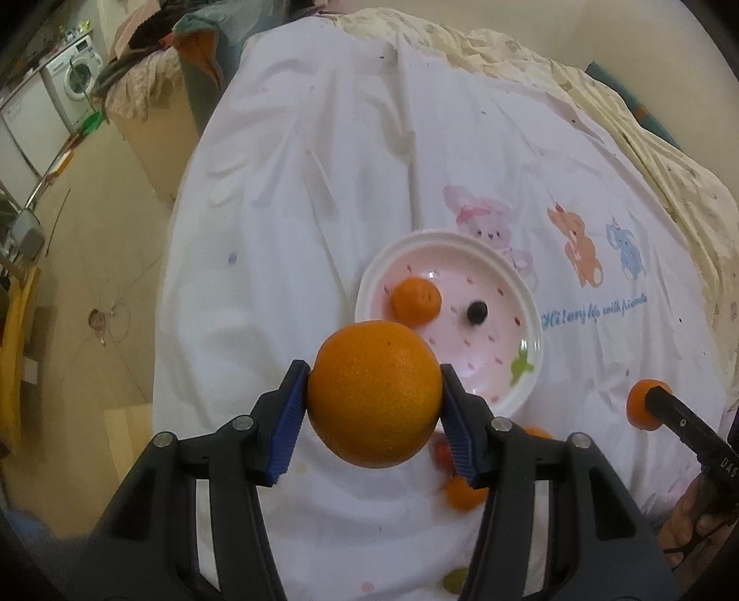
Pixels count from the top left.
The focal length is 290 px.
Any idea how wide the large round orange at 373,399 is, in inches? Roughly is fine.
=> ~2 inches
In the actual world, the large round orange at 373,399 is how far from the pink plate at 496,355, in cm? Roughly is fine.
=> ~23 centimeters
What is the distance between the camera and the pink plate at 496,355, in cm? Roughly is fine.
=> ~27 centimeters
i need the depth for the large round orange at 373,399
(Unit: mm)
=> ~88 millimeters
